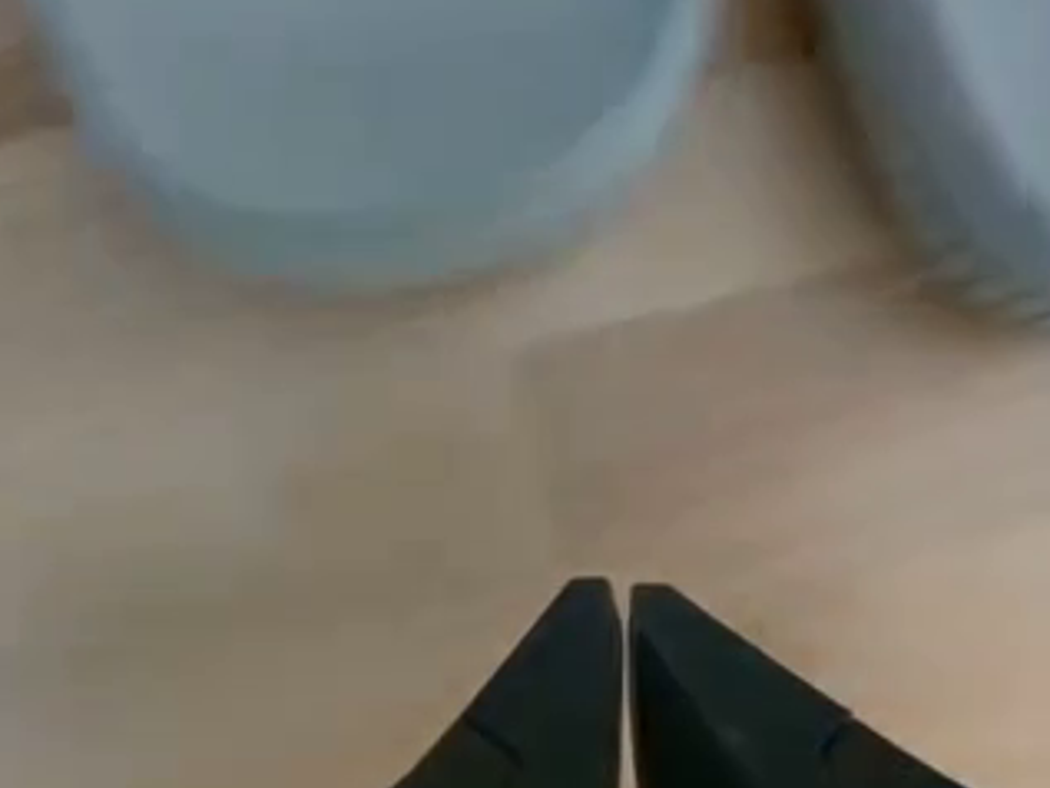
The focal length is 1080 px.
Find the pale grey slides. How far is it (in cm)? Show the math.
Pixel: (359, 51)
Edge pixels: (64, 69), (697, 69)
Apparent span = 697 - 64 = 633 px
Actual span ≈ 7.4 cm
Distance from the camera = focal length × actual span / apparent span = 1080 × 7.4 / 633 = 12.6 cm
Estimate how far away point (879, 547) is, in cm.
15.8
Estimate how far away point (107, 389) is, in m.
0.14
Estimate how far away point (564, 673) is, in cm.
8.1
